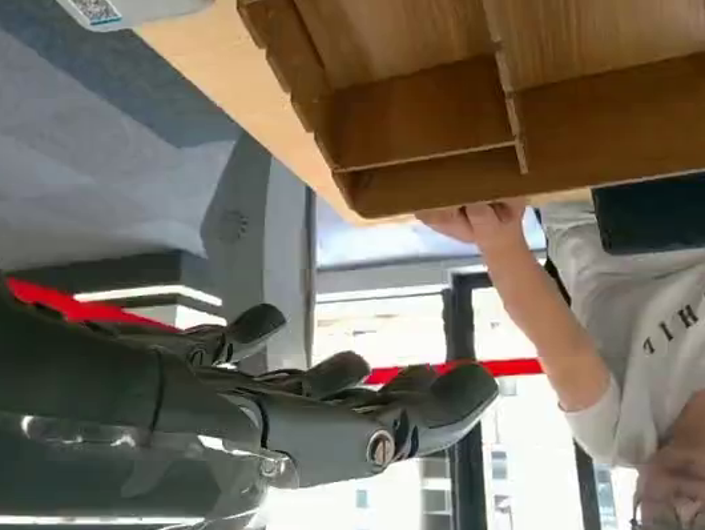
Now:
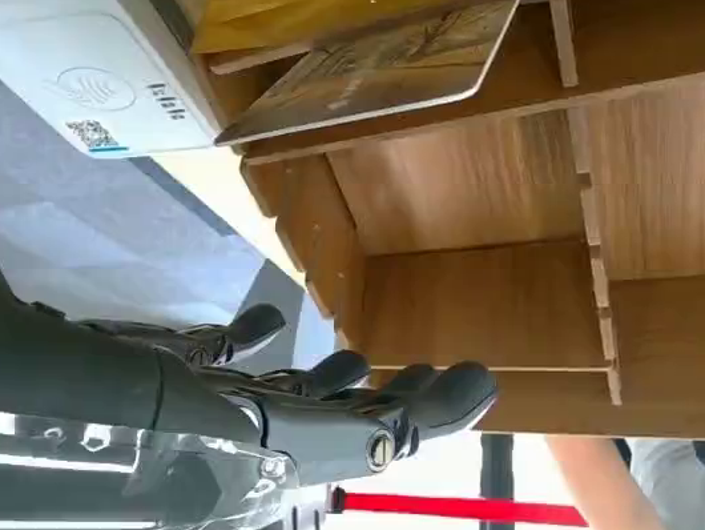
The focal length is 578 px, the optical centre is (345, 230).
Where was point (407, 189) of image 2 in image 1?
[360, 27]
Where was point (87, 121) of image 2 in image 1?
out of view
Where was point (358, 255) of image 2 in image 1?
[326, 88]
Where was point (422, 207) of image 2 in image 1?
[372, 42]
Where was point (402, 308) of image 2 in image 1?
[364, 124]
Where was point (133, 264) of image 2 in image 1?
[90, 192]
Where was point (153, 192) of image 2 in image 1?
[102, 115]
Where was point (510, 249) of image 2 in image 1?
[443, 69]
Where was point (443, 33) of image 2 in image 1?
out of view
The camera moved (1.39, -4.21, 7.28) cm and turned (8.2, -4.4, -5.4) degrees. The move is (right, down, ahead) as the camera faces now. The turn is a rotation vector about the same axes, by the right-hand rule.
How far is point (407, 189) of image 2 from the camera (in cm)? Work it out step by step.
In image 1: (360, 27)
Lens distortion: small
Without the rotation = (360, 27) rotated by (-8.2, 4.4, 5.4) degrees = (418, 119)
Disparity in y = 119 - 189 = -70 px
Pixels from centre = 119 - 230 = -111 px
Depth = (focal length * move down - pixels from centre * move ahead) / disparity = (578 * (-4.21) - (-111) * 7.28) / (-70) = (-2433.38 - (-808.08)) / (-70) = -1625.3 / (-70) = 23.2 cm
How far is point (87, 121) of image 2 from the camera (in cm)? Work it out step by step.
In image 1: out of view, so can't triangulate
Estimated depth: about 25.7 cm
